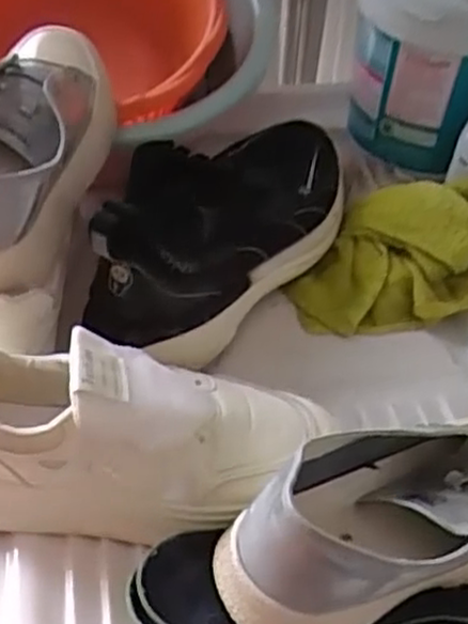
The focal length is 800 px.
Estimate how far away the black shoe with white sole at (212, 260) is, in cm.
64.0
